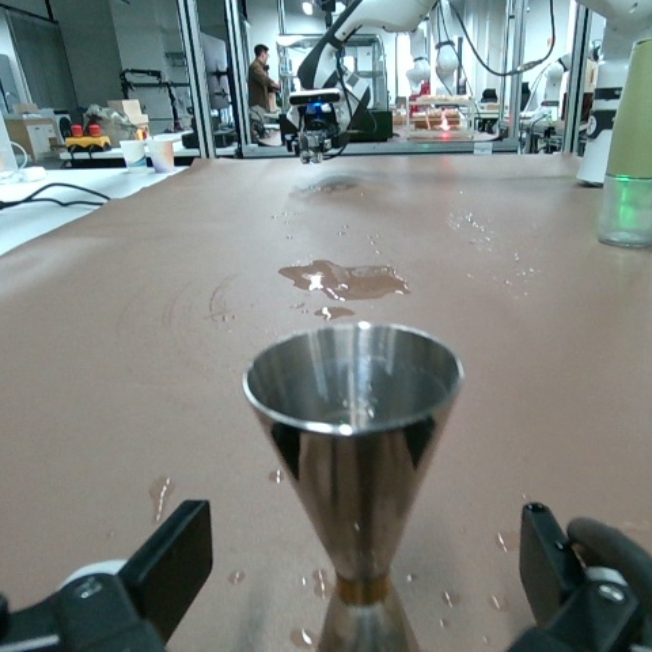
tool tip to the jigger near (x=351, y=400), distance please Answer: 5.4 centimetres.
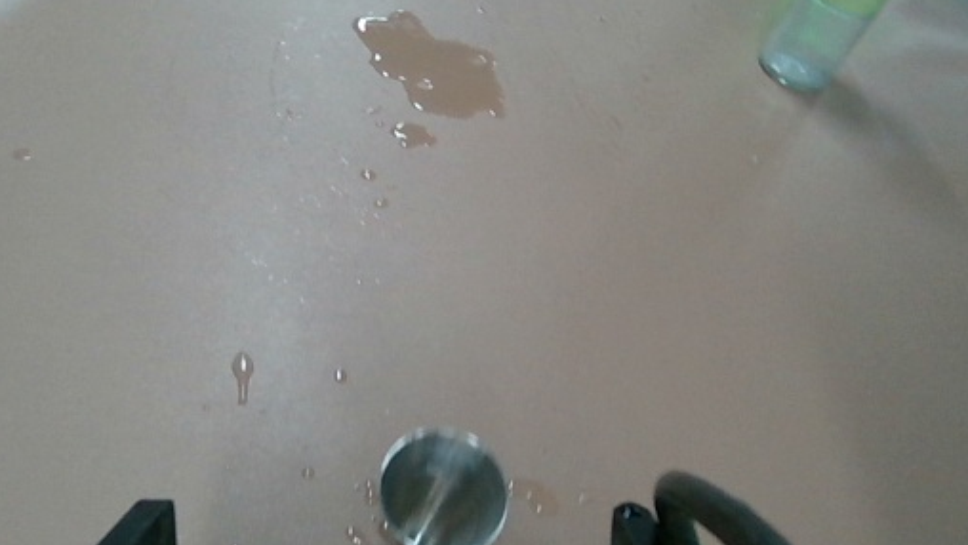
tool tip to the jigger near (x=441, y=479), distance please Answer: 11.7 centimetres.
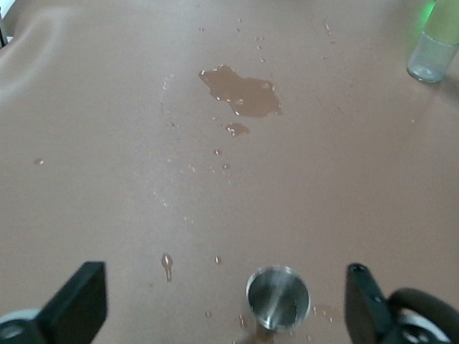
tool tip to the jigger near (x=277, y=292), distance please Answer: 17.0 centimetres.
